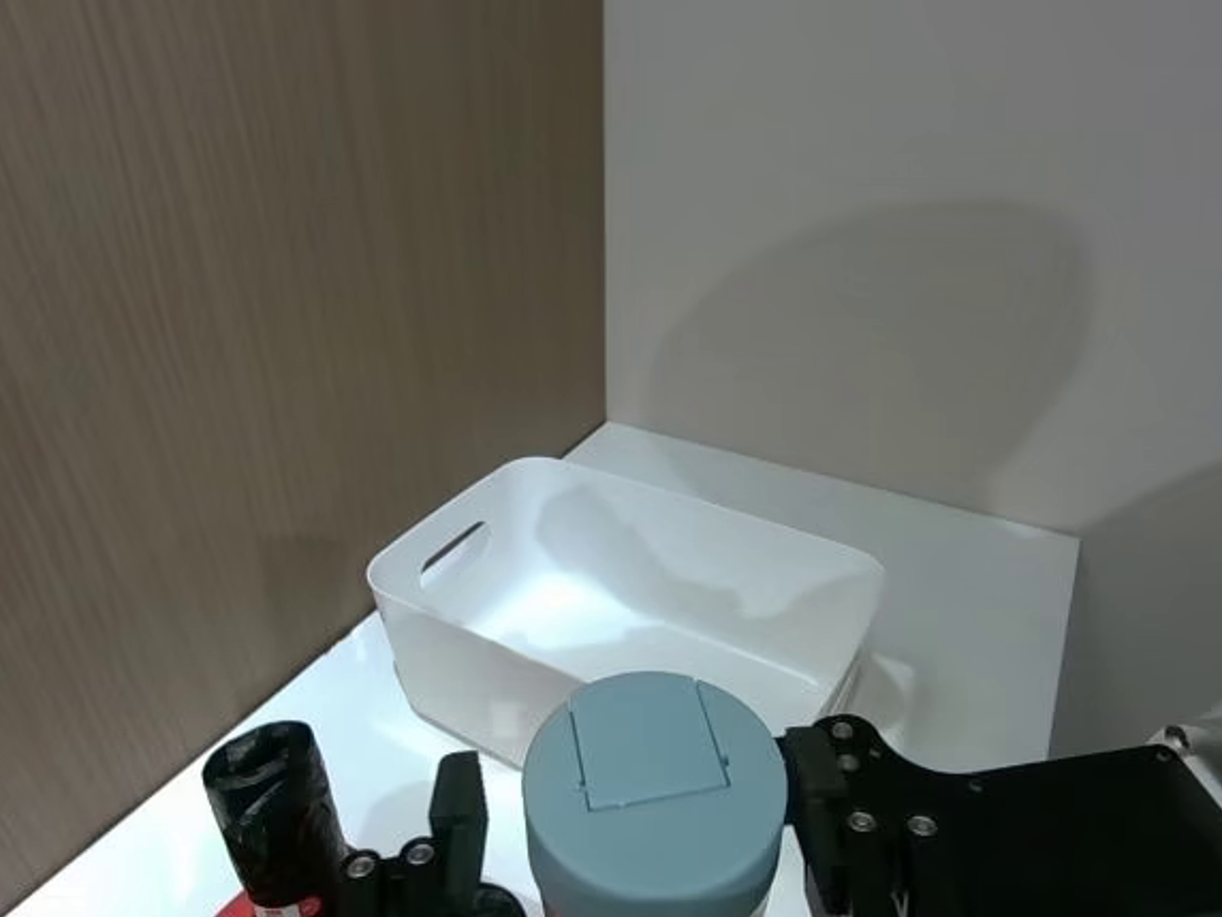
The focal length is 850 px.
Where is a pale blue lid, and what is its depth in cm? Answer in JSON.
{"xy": [654, 774], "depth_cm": 16.7}
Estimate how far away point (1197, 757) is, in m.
0.205
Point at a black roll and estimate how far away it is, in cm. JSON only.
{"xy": [265, 779], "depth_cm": 34.7}
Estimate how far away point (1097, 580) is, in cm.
76.5
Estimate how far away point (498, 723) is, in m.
0.533
